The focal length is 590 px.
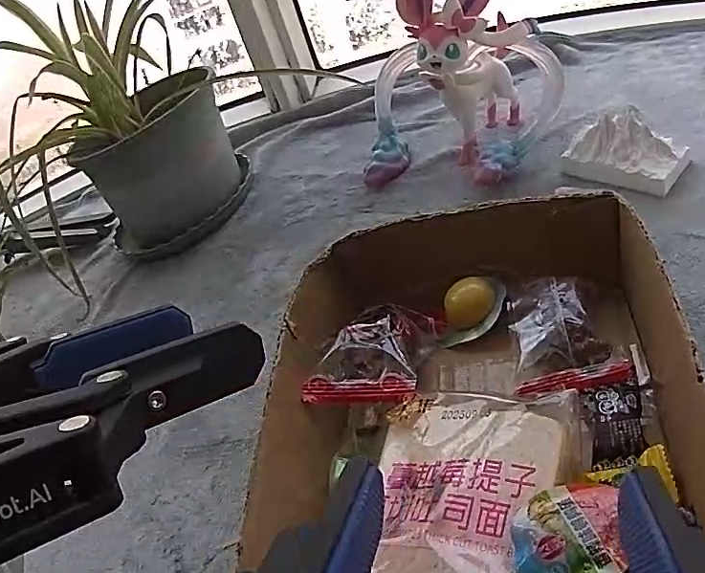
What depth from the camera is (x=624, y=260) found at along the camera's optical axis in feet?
0.93

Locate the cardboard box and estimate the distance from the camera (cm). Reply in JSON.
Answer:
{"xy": [693, 394], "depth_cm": 19.0}

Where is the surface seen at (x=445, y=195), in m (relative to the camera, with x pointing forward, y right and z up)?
(0.435, 0.068, 0.068)

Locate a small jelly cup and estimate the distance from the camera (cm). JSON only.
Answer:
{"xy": [569, 547], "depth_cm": 16.4}

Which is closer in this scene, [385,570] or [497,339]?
[385,570]

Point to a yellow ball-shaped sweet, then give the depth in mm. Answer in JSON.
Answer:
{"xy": [471, 298], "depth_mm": 303}

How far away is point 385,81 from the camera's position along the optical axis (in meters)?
0.48

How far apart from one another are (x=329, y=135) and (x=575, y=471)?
0.45 m

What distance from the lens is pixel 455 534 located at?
0.644 feet

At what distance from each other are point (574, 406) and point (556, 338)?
51mm

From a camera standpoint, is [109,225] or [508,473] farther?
[109,225]

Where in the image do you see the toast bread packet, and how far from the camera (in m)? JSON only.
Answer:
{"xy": [469, 538], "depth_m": 0.193}

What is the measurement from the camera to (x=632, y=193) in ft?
1.21

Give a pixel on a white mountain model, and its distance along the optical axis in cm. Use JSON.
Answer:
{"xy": [627, 150], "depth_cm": 37.0}

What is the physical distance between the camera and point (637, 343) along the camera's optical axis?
0.878 feet

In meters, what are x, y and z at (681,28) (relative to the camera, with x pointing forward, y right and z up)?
(0.547, 0.353, 0.305)

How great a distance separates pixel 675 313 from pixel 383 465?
0.14m

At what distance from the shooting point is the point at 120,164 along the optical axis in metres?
0.46

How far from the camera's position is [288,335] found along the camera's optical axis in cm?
28.5

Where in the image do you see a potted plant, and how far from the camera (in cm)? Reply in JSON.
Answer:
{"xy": [158, 165], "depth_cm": 47.1}

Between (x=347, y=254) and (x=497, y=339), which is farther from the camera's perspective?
(x=347, y=254)

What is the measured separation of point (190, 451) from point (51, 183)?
1.949 feet

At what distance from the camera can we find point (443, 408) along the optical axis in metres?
0.24
